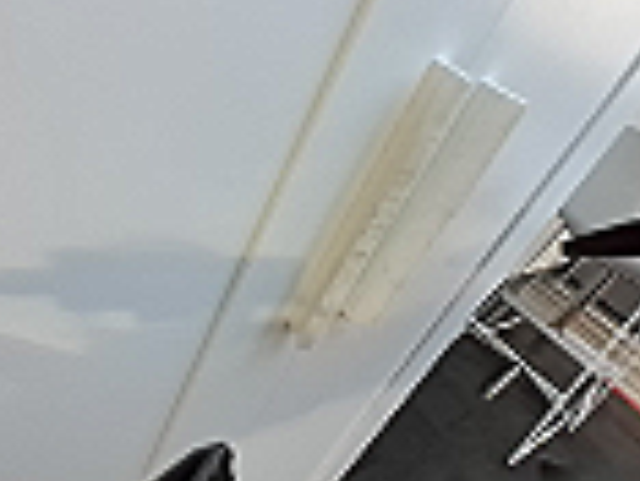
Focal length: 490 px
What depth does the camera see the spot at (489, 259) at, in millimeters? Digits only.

607

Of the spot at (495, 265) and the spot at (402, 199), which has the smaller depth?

spot at (402, 199)

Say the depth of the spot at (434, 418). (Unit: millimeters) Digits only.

1761

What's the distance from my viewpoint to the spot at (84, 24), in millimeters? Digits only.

168

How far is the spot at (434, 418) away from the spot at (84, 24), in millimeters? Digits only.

1813

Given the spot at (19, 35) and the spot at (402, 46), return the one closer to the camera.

spot at (19, 35)

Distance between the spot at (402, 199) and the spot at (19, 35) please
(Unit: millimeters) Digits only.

207

